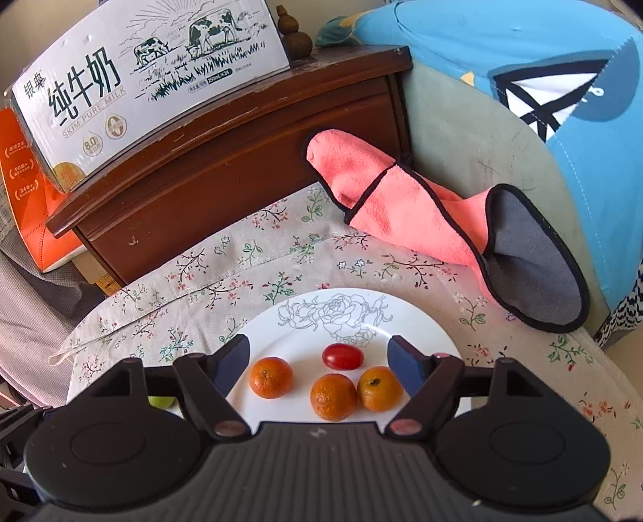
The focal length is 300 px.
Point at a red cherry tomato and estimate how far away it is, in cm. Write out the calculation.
Location: (338, 355)
Opposite edges: (322, 356), (363, 356)
Span in the image = 363 - 322 = 41 px
Actual span ≈ 3.1 cm
Depth = focal length × actual span / span in the image = 300 × 3.1 / 41 = 22.7 cm
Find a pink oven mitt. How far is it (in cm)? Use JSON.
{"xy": [494, 233], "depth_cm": 24.4}
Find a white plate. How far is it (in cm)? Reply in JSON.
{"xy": [295, 330], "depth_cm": 26.2}
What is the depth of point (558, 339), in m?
0.18
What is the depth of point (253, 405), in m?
0.22
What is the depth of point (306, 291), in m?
0.30
